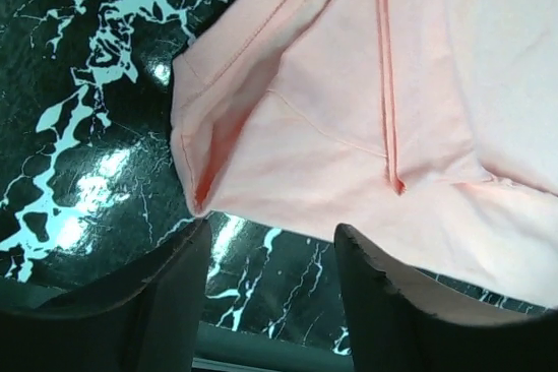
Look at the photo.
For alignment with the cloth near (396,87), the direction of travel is right.
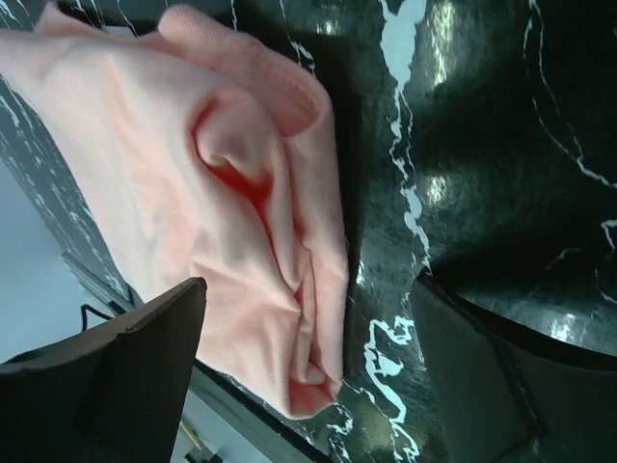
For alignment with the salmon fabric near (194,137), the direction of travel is left.
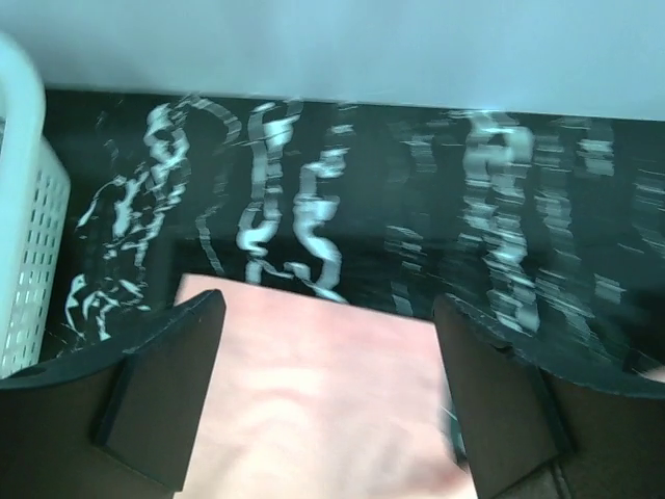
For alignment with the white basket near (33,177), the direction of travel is left.
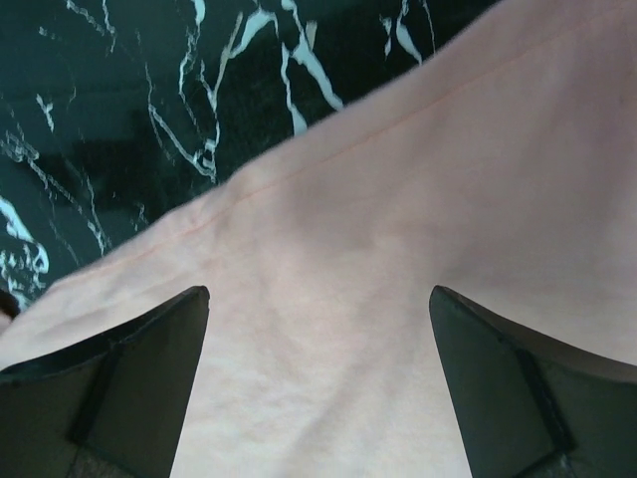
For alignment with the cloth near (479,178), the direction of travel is right.
